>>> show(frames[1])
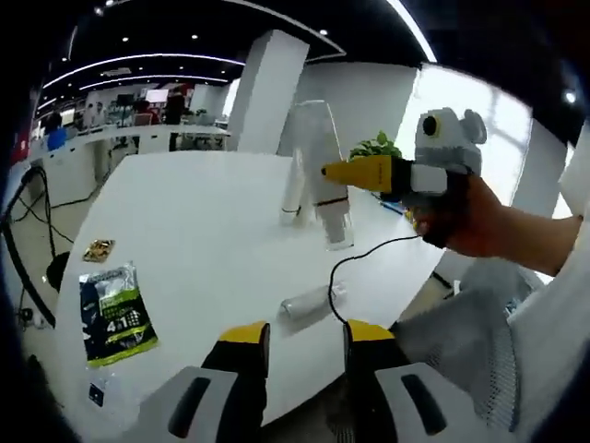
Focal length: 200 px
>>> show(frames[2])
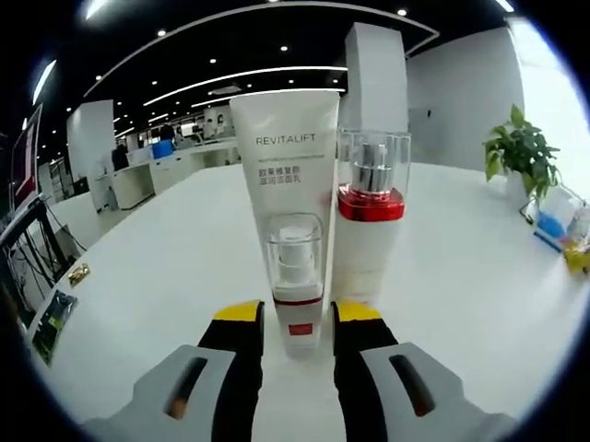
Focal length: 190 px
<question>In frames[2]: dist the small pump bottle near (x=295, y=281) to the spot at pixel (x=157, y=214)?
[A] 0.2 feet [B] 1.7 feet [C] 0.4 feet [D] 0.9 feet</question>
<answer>B</answer>
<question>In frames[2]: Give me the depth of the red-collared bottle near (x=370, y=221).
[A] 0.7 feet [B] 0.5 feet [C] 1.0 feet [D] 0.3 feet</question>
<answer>D</answer>
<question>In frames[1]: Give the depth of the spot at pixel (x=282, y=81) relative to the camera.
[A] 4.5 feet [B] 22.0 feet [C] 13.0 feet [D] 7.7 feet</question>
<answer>D</answer>
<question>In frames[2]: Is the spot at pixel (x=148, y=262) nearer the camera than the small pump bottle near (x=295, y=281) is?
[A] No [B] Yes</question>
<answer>A</answer>
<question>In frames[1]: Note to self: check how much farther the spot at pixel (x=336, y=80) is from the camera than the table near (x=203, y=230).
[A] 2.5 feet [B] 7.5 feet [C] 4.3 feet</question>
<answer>B</answer>
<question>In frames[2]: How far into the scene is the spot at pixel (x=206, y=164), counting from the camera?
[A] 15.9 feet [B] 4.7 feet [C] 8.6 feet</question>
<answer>C</answer>
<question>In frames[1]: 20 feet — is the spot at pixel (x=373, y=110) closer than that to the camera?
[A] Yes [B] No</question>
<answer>A</answer>
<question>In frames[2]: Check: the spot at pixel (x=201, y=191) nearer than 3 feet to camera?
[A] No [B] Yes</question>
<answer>B</answer>
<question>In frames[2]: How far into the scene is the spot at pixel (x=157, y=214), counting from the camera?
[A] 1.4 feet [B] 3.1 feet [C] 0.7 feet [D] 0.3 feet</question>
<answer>A</answer>
